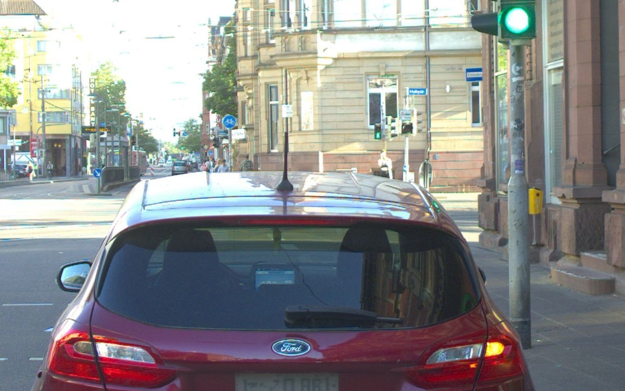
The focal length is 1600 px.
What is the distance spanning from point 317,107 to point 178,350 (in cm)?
5870

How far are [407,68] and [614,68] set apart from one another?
45490mm

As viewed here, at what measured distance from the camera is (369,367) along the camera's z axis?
4.69 m

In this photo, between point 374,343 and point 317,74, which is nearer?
point 374,343

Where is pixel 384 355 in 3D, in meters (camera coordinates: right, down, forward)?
(0.21, 0.46, 4.70)

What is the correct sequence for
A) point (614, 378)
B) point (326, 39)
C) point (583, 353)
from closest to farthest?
point (614, 378) → point (583, 353) → point (326, 39)

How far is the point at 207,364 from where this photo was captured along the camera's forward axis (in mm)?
4627

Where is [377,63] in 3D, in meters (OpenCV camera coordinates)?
(2.52, -5.09, 62.54)

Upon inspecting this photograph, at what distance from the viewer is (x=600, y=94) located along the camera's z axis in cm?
1714

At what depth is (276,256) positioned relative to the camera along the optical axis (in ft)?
15.6

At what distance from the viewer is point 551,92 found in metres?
19.7

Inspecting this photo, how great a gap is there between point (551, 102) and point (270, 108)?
5794cm

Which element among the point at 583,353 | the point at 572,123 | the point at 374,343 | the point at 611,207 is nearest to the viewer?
the point at 374,343

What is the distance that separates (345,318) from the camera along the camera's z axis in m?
4.70

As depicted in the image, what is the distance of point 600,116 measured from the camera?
17.2 m

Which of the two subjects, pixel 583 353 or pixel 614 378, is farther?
pixel 583 353

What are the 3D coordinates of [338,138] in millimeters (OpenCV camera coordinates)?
(1020, -2214, 62719)

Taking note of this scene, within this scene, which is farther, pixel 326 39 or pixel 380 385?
pixel 326 39

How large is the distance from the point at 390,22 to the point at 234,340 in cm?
5887

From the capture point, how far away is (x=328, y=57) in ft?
203

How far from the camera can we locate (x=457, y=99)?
204 ft

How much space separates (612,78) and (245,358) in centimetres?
1306

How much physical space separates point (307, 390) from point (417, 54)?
58040mm
